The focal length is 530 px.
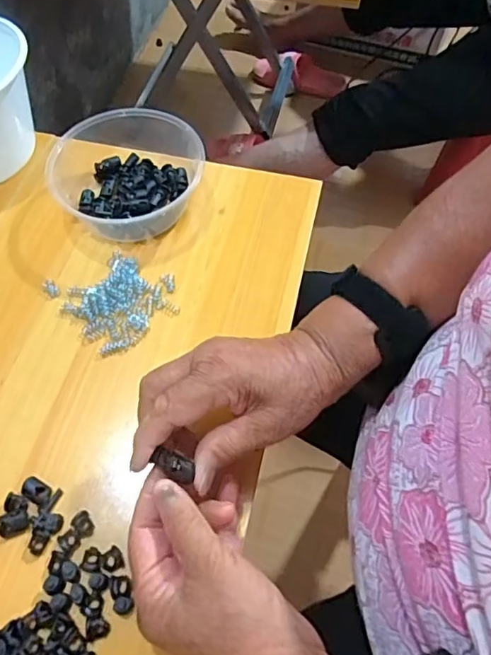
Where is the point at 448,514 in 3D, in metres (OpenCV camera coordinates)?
(0.094, 0.086, 0.285)

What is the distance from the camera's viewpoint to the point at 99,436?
15.93 inches

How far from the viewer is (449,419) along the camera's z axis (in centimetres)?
29.5

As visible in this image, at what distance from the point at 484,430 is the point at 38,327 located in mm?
337

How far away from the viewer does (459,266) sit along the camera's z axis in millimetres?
344

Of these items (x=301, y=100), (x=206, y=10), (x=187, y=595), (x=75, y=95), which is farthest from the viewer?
(x=301, y=100)

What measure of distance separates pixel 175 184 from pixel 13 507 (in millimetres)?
307

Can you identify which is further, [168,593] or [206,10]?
[206,10]

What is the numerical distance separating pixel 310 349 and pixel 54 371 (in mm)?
209

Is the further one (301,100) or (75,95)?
(301,100)

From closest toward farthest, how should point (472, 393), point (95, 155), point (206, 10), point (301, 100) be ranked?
point (472, 393), point (95, 155), point (206, 10), point (301, 100)

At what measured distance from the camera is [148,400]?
33.9cm

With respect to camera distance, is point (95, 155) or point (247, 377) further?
point (95, 155)

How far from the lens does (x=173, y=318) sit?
45.0cm

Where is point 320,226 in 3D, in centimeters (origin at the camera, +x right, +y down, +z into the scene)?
(15.2, -21.8, 112.5)

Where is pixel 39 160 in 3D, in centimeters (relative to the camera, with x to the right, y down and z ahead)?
(-22.5, -18.3, 53.7)

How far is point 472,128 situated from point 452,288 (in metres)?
0.655

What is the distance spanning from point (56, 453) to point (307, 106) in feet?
3.986

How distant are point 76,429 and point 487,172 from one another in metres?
0.335

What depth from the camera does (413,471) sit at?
1.024 ft

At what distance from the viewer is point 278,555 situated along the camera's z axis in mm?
806

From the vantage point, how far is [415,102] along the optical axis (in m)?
0.863

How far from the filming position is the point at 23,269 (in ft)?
1.549
